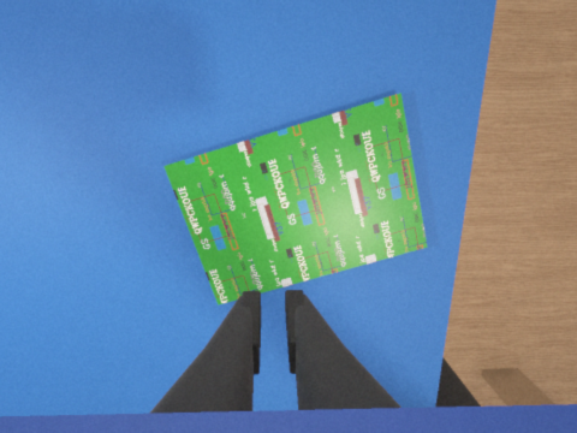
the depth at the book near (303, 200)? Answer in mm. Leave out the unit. 329
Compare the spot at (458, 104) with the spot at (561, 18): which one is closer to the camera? spot at (458, 104)
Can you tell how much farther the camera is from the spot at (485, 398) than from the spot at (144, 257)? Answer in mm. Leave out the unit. 1143
